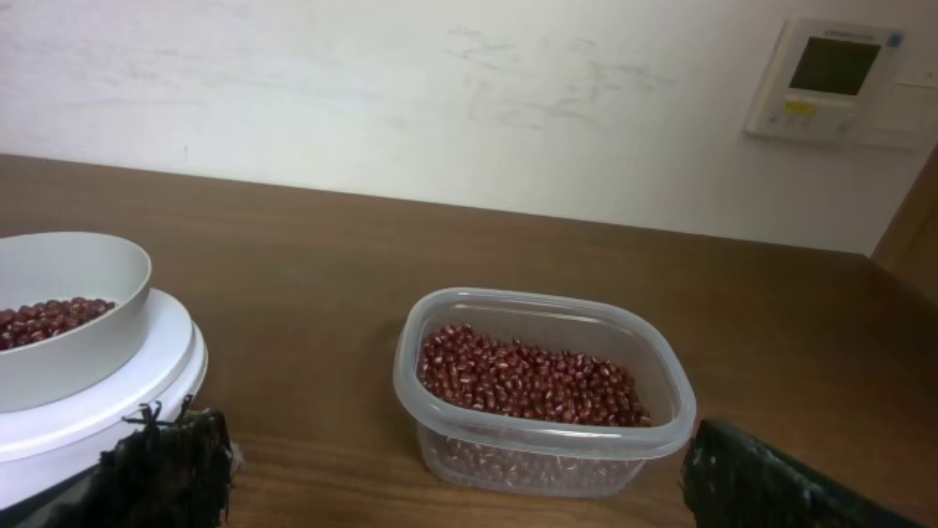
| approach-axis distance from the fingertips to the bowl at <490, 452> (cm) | 11 |
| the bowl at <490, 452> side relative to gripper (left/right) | right |
